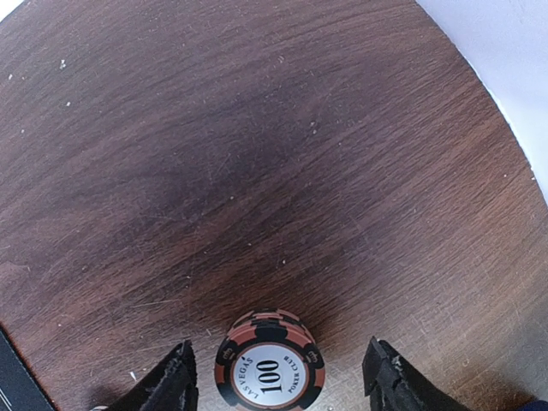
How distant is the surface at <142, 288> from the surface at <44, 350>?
about 84 mm
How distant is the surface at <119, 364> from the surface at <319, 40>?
about 196 mm
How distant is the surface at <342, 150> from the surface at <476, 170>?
about 76 mm
